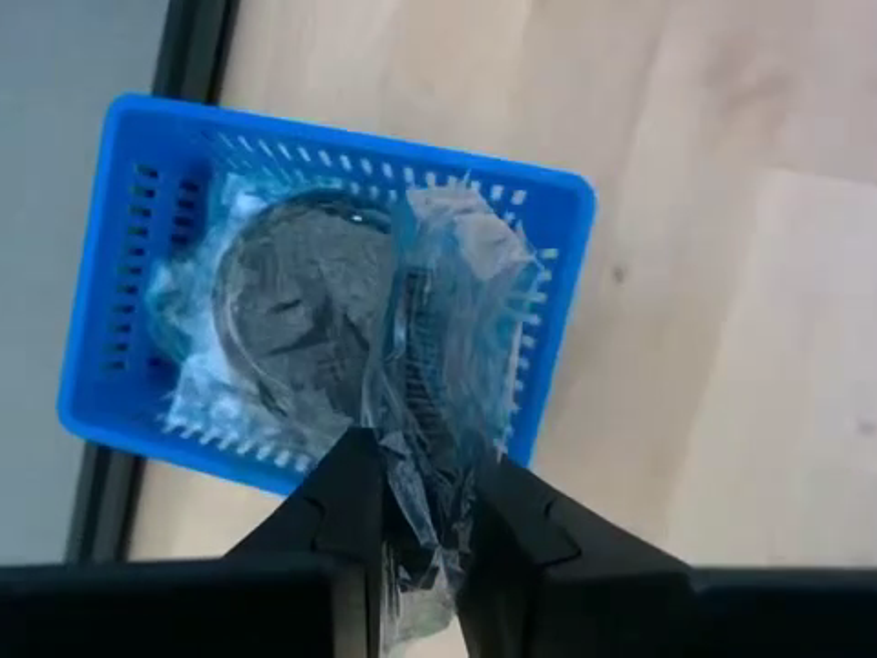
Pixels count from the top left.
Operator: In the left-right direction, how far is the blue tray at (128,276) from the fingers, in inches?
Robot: 3.4 inches to the left.
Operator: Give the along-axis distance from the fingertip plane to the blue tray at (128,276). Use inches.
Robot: ~3.9 inches.
